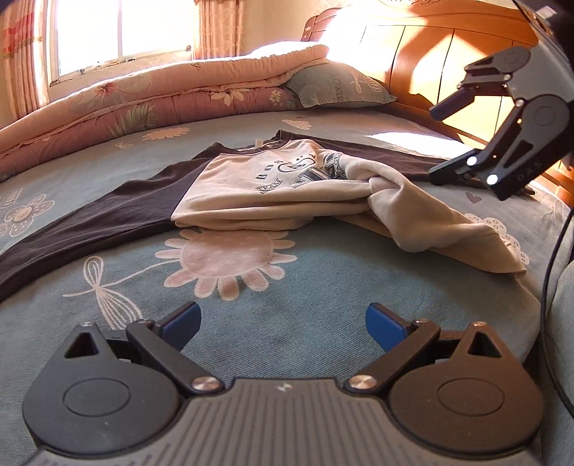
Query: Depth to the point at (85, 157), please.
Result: Close to 58.2 cm.
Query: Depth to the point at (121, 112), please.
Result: Close to 69.8 cm.
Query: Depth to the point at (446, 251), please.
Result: Close to 26.8 cm.
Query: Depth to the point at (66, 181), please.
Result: Close to 44.9 cm.
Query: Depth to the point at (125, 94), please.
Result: Close to 67.4 cm.
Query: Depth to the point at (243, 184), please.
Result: Close to 39.7 cm.
